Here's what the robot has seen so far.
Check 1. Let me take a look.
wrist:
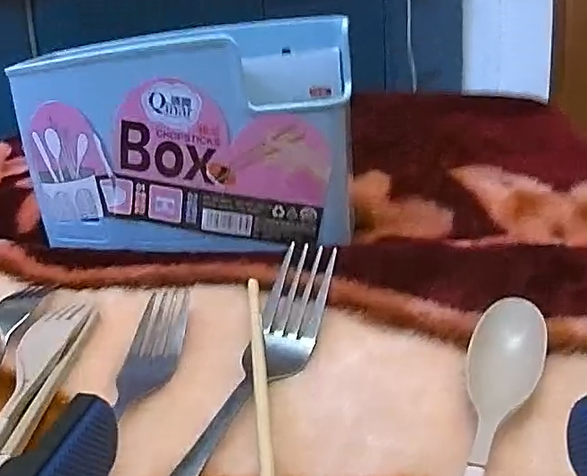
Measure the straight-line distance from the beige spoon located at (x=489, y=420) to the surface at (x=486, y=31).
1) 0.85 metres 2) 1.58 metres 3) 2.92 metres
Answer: 2) 1.58 metres
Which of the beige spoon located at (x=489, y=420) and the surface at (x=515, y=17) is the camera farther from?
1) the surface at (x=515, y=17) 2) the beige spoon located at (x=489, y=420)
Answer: 1) the surface at (x=515, y=17)
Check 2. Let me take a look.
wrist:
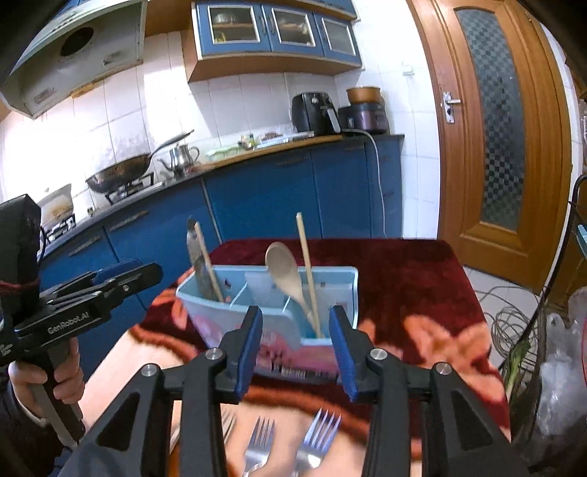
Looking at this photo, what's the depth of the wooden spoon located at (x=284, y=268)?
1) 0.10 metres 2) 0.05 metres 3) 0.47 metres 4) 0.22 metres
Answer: 4) 0.22 metres
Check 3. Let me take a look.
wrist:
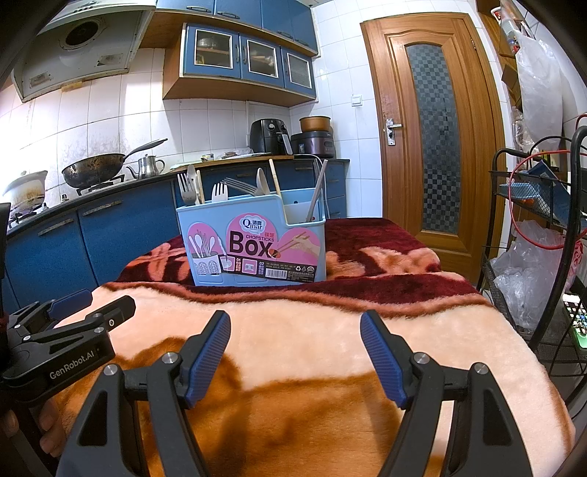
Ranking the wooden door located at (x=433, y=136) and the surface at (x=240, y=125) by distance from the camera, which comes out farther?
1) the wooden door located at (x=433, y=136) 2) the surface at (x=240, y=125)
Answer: 2) the surface at (x=240, y=125)
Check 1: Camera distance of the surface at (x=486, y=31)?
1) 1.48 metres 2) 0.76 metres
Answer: 1) 1.48 metres
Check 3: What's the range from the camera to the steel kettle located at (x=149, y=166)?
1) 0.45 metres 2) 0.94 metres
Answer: 2) 0.94 metres
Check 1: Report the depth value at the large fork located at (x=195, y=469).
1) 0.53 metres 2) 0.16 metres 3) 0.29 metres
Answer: 2) 0.16 metres
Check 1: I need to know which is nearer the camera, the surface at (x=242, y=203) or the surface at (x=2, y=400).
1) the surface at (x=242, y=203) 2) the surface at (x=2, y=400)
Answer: 2) the surface at (x=2, y=400)
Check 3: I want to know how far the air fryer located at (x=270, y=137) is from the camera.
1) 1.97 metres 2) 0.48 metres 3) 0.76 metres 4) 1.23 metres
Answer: 4) 1.23 metres
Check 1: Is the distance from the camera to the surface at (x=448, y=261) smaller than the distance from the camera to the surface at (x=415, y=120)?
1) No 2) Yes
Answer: 2) Yes
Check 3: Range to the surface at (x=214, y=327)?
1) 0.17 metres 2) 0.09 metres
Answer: 2) 0.09 metres
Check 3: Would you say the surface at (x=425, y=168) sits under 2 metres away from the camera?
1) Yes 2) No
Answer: 1) Yes
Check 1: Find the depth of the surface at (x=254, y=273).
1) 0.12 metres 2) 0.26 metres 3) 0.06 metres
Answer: 2) 0.26 metres
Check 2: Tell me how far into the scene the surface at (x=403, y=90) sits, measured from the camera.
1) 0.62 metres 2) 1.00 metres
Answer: 2) 1.00 metres
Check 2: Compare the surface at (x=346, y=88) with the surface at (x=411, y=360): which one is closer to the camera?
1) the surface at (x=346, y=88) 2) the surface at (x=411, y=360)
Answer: 2) the surface at (x=411, y=360)
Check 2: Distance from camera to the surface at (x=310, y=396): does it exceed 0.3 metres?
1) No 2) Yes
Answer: 1) No
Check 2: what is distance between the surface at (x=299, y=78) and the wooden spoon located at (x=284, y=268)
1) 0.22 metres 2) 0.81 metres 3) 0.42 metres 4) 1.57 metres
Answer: 4) 1.57 metres
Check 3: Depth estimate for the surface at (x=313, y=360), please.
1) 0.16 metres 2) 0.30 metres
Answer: 1) 0.16 metres
